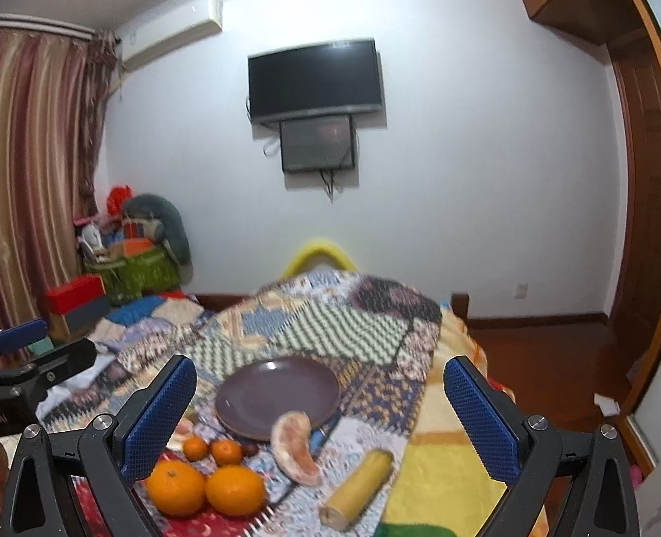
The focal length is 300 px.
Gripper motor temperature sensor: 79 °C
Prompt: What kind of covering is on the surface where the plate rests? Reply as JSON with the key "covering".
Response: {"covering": "patchwork-patterned cloth"}

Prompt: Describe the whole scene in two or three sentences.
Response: The photo shows a room with a patchwork-covered surface holding a dark round plate, several orange fruits and a few other items. A screen is mounted on the pale wall behind, with an air conditioner and striped curtains to the left. The robot's gripper jaws are visible at the bottom of the view.

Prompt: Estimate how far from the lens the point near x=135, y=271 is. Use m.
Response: 1.46

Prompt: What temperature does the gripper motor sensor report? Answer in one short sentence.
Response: The gripper motor sensor reports 79 °C.

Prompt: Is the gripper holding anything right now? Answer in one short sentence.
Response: No, the gripper's jaws are open and holding nothing.

